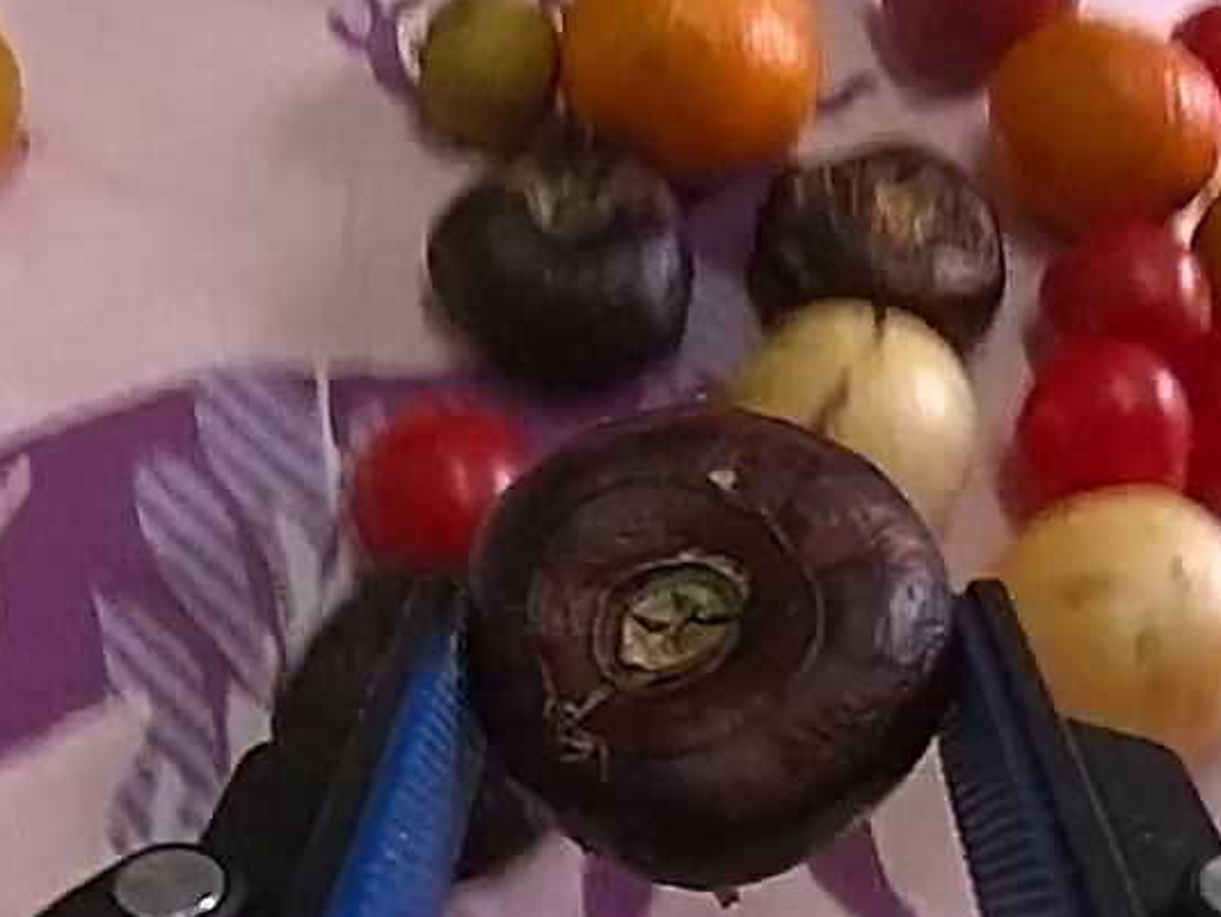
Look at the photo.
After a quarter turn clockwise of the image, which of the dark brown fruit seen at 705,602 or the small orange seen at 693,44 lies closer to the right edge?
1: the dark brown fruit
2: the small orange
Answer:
2
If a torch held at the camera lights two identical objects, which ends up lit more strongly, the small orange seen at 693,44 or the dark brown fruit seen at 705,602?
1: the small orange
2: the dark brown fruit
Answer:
2
